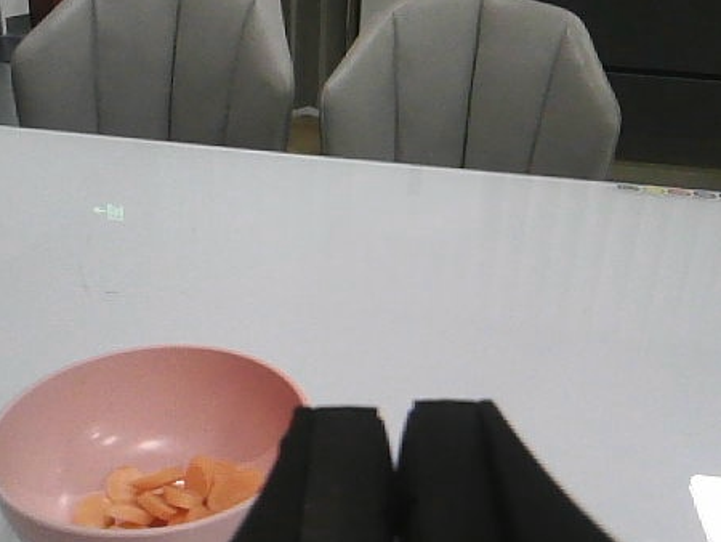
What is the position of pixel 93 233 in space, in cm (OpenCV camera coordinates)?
(-23.0, -3.3, 68.8)

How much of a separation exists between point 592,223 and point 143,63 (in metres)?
0.935

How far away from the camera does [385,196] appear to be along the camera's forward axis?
82.5 cm

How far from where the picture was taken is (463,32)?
1.338 m

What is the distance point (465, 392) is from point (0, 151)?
637 millimetres

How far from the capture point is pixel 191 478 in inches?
15.26

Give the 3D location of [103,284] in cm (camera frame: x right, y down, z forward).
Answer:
(-19.3, 1.0, 59.9)

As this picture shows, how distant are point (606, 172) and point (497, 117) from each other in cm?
21.1

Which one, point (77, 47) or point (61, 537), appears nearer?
point (61, 537)

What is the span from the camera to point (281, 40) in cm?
133.4

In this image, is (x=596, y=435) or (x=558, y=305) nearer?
(x=596, y=435)

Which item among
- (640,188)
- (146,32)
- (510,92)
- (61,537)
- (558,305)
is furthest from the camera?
(146,32)

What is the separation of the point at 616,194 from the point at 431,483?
32.57 inches

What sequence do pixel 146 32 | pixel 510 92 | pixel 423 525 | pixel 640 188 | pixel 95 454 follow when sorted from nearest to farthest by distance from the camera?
pixel 423 525 < pixel 95 454 < pixel 640 188 < pixel 510 92 < pixel 146 32

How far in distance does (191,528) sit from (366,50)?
1.096m

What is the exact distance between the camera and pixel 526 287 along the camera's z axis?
2.106 feet

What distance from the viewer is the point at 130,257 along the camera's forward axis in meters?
0.647

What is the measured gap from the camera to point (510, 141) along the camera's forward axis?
52.27 inches

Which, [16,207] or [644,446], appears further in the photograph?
[16,207]

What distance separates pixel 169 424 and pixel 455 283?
11.65 inches

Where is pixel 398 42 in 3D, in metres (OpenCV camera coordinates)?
(0.064, -0.385, 1.321)

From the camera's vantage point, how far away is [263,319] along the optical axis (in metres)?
0.565

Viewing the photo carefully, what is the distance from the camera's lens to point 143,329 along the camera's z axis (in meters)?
0.543
